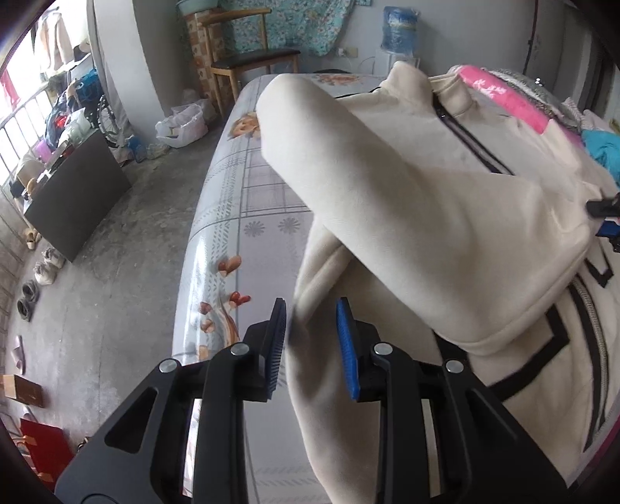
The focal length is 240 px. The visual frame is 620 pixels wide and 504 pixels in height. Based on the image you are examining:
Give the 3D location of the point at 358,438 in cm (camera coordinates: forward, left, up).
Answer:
(8.0, -2.1, -8.6)

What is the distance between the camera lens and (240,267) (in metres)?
0.149

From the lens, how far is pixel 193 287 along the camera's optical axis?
14.5 cm

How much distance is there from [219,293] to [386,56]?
6.094 ft

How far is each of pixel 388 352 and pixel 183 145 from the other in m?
1.422

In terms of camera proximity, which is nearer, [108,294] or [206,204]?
[206,204]

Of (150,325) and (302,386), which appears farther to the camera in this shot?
(150,325)

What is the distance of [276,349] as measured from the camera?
0.085m

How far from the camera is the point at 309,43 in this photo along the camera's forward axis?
1224 mm

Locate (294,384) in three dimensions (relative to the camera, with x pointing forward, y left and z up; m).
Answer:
(0.094, 0.008, -0.062)

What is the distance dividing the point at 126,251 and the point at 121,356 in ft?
1.401

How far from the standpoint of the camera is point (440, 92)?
28.1 cm

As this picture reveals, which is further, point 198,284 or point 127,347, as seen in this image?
point 127,347

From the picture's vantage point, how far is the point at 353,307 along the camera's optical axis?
0.120m

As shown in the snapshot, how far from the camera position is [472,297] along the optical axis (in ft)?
0.352

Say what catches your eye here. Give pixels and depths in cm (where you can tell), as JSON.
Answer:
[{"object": "bed", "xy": [248, 216], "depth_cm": 17.4}, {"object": "cream jacket", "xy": [426, 202]}, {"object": "dark box", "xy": [78, 193]}, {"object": "concrete floor", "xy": [116, 271], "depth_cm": 69.5}, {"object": "plastic bag", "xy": [181, 124], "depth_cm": 107.6}, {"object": "wooden chair", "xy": [248, 62], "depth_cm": 84.8}]

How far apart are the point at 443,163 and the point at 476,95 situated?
1.371 ft

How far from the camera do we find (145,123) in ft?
3.461
